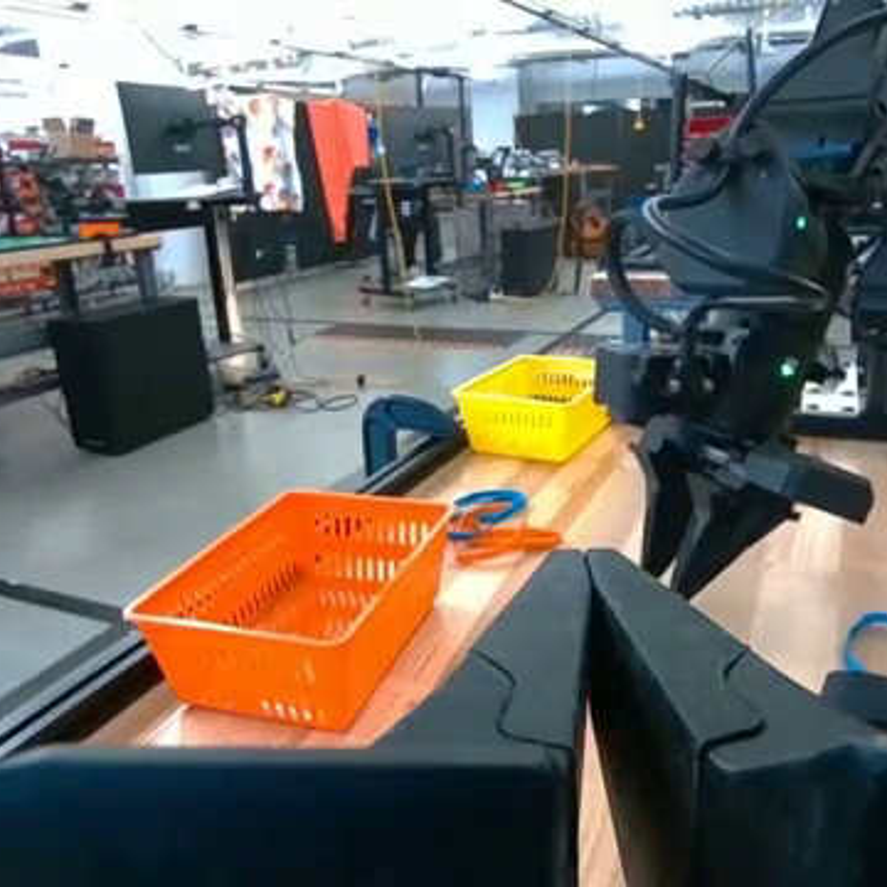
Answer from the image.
The red-orange basket at (x=257, y=641) measures 12.9 centimetres across.
The distance from the camera to the yellow basket at (x=530, y=410) is 66.9 centimetres.
The red-orange basket at (x=257, y=641) appears at a camera distance of 35.3 centimetres.
